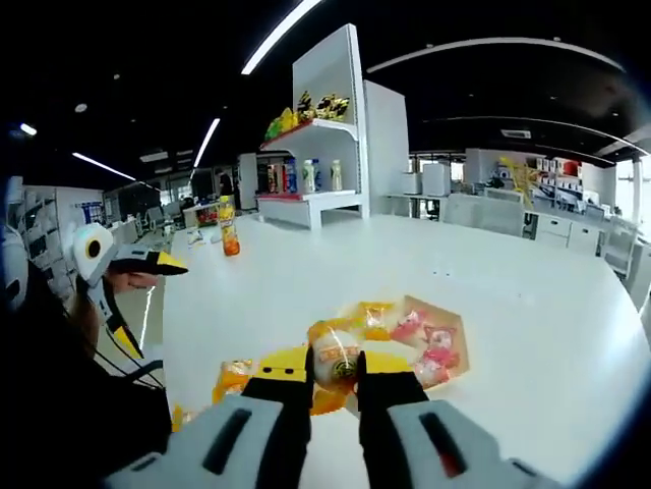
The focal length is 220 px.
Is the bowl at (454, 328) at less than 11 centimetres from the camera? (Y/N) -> N.
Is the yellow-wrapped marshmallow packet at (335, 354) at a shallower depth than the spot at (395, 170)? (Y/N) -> Y.
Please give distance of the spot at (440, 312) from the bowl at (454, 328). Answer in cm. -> 4.0 centimetres.
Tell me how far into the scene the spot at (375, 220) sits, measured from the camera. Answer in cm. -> 113.5 centimetres.
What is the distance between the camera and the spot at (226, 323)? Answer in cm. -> 34.7 centimetres.
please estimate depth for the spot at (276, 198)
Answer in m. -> 1.142 metres.
